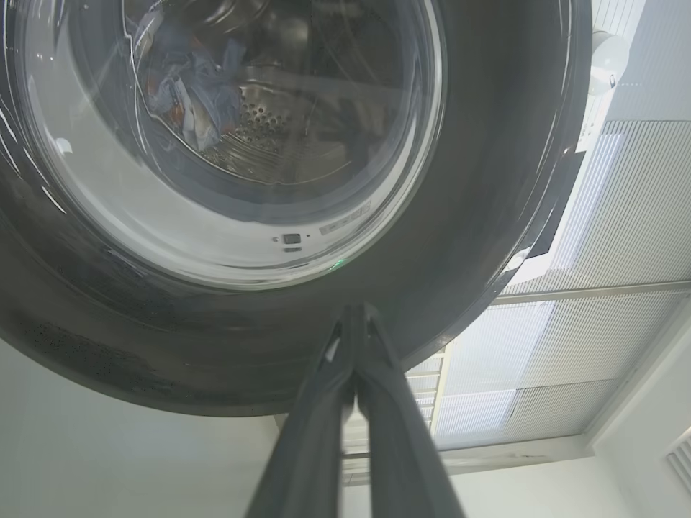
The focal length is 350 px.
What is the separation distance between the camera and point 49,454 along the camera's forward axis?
0.573m

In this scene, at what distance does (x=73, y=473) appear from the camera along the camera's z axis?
0.618 meters

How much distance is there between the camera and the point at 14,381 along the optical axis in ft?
1.740

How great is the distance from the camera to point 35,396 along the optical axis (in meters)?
0.565
